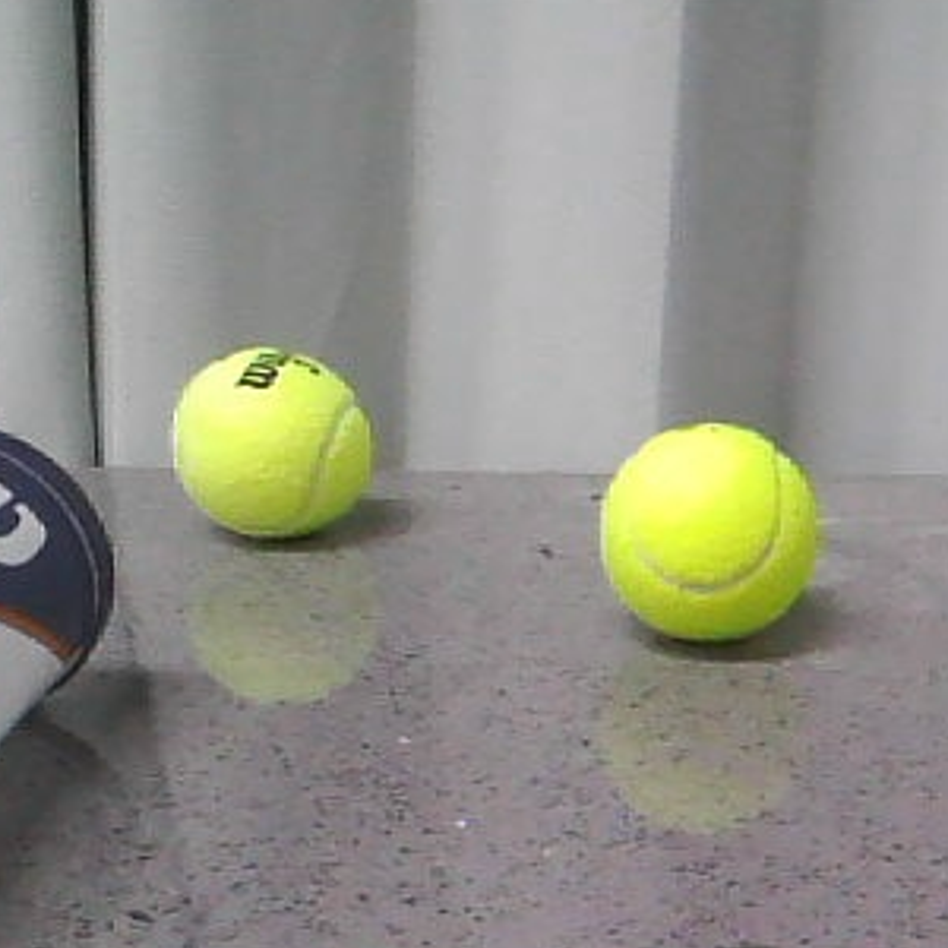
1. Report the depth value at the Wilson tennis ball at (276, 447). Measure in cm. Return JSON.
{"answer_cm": 53}
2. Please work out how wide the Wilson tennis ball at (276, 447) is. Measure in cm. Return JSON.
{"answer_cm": 7}
